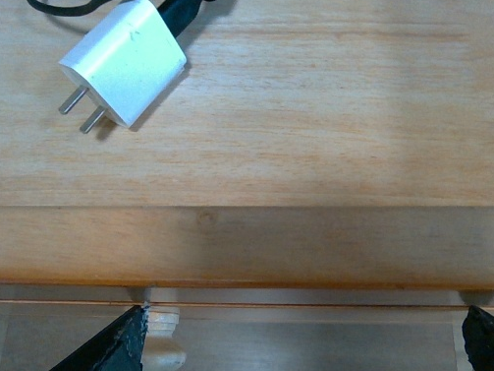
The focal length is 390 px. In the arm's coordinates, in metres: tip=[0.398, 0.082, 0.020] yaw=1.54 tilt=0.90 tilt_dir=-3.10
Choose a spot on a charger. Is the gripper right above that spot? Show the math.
Charger: pixel (130, 58)
Where the gripper would land: (295, 313)
Gap right in the image: about -0.068 m
Gap up in the image: about 0.109 m
Image right, in the arm's axes = (cos(yaw), sin(yaw)) = (cos(1.54), sin(1.54)) = (0.031, 1.000)
Image up, in the arm's axes = (-sin(yaw), cos(yaw)) = (-1.000, 0.031)
Move = gap right * image right + gap up * image up = -0.068 * (0.031, 1.000) + 0.109 * (-1.000, 0.031) = (-0.111, -0.065) m
New position = tip + move = (0.398, 0.082) + (-0.111, -0.065) = (0.287, 0.017) m
Length of the move = sqrt((-0.111)^2 + (-0.065)^2) = 0.129 m
Lined up (within 0.02 m)? 0.129 >= 0.02, so no
